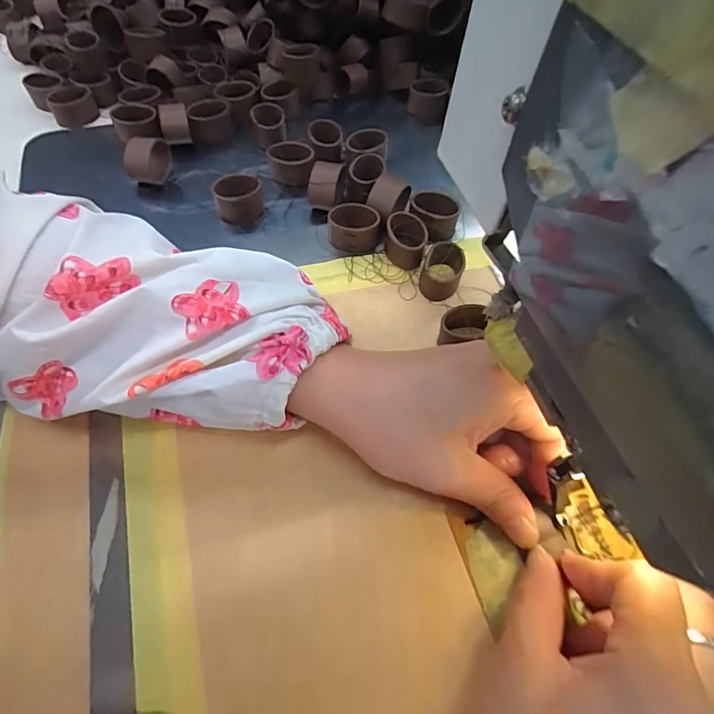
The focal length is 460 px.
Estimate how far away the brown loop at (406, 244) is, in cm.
27.9
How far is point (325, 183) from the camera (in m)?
0.292
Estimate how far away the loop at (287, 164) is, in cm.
31.5
